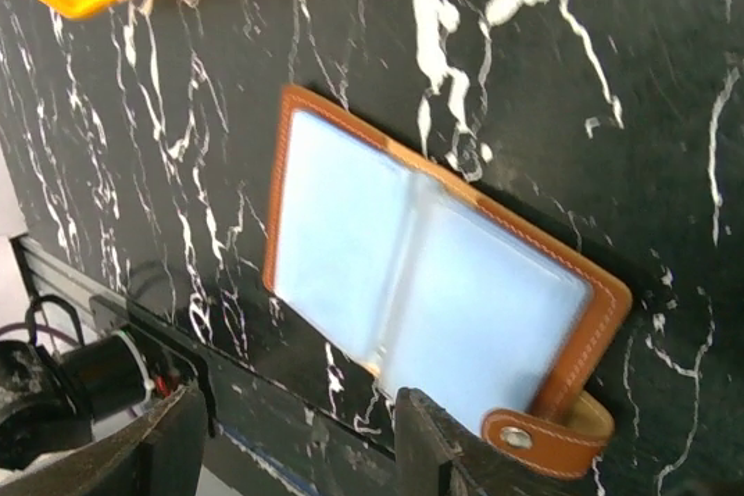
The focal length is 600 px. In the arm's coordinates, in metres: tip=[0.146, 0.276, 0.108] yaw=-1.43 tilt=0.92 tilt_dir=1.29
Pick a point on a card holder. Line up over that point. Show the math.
Card holder: at (450, 296)
Going straight down, the gripper lands at: (495, 300)
Offset right in the image: about -0.018 m
Offset up in the image: about -0.007 m
Image right, in the arm's axes = (cos(yaw), sin(yaw)) = (cos(-1.43), sin(-1.43)) = (0.140, -0.990)
Image up, in the arm's axes = (-sin(yaw), cos(yaw)) = (0.990, 0.140)
Move = offset right * image right + offset up * image up = -0.018 * (0.140, -0.990) + (-0.007) * (0.990, 0.140) = (-0.009, 0.017) m
Goal = tip + move = (0.146, 0.276) + (-0.009, 0.017) = (0.137, 0.293) m
Length of the move = sqrt((-0.009)^2 + 0.017^2) = 0.019 m
Already lined up (within 0.02 m)? 0.019 < 0.02, so yes
